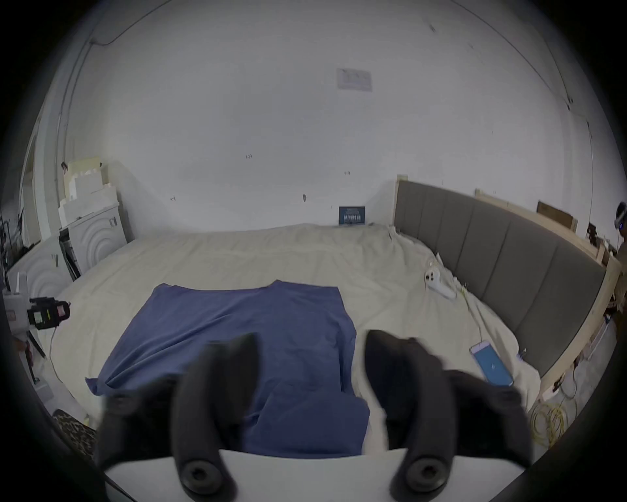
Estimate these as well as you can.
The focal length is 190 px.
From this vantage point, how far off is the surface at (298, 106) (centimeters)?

89.1

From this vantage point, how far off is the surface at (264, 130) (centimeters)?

94.3

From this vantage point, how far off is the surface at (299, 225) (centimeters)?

116.7

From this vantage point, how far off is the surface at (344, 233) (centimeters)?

99.7

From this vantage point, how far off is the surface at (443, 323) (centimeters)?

38.6

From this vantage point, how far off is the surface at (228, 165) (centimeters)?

101.9

